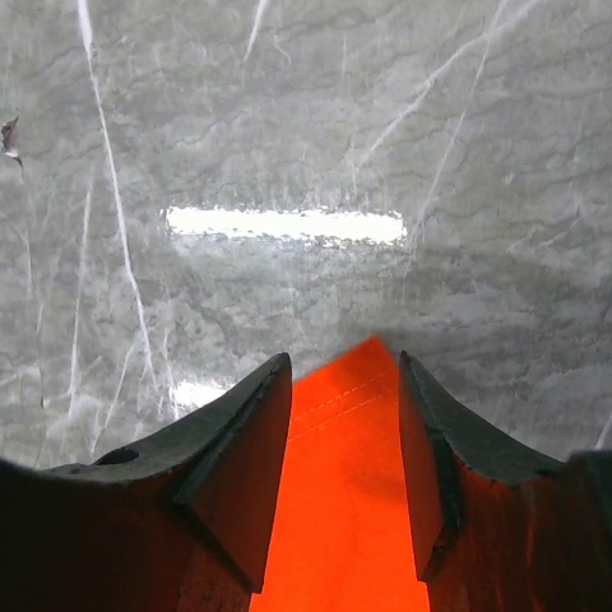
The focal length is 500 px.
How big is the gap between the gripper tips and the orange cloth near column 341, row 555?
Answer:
87 mm
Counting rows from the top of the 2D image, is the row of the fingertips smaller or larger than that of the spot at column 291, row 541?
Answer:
smaller
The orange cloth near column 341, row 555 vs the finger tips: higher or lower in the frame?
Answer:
lower
